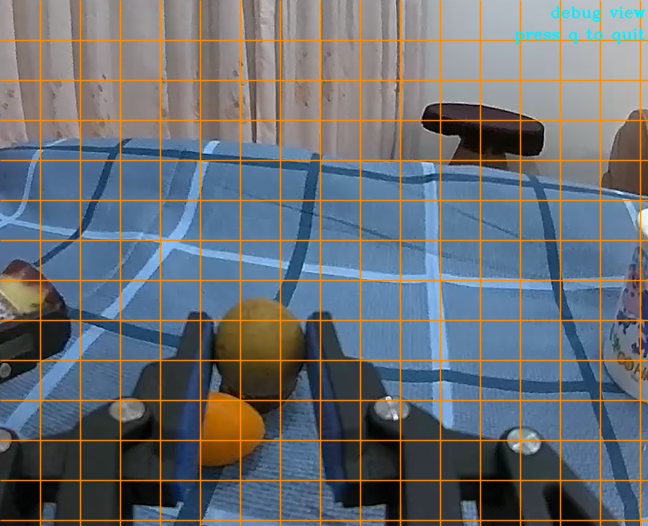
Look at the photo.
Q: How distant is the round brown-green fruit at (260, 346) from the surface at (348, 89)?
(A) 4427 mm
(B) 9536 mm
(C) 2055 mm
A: (C) 2055 mm
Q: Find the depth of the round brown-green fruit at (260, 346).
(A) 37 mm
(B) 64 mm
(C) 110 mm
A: (C) 110 mm
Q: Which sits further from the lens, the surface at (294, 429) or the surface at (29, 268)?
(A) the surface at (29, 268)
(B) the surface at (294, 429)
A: (B) the surface at (294, 429)
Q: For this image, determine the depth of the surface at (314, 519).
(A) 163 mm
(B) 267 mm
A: (A) 163 mm
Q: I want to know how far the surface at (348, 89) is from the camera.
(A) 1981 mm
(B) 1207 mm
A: (A) 1981 mm
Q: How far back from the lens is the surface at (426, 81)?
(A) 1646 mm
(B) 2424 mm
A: (B) 2424 mm
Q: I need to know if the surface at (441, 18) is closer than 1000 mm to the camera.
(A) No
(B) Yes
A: (A) No
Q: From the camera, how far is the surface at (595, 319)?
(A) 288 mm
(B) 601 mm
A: (A) 288 mm
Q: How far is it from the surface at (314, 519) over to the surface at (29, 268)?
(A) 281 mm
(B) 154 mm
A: (B) 154 mm
